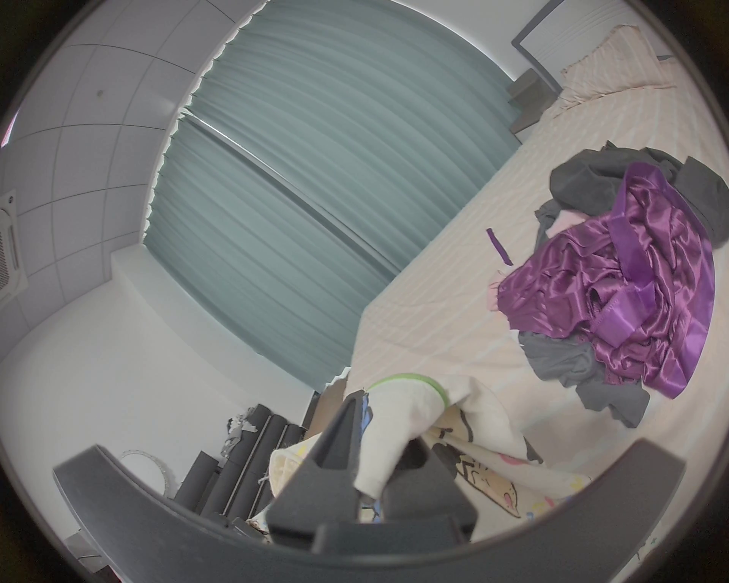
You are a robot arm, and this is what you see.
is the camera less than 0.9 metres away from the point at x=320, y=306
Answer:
no
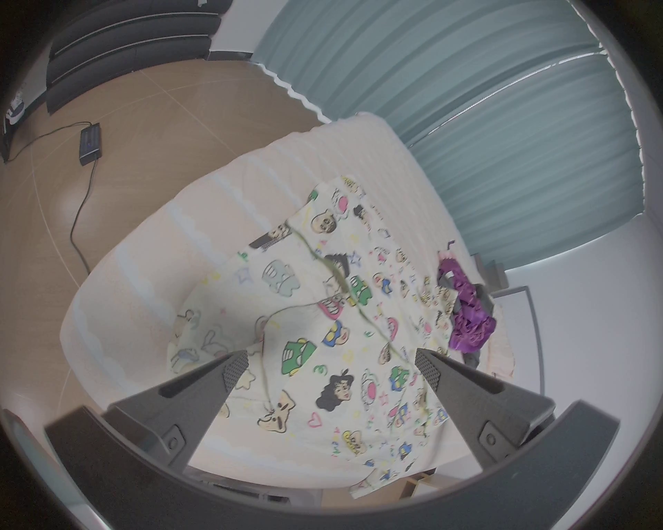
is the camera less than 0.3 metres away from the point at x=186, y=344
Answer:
yes
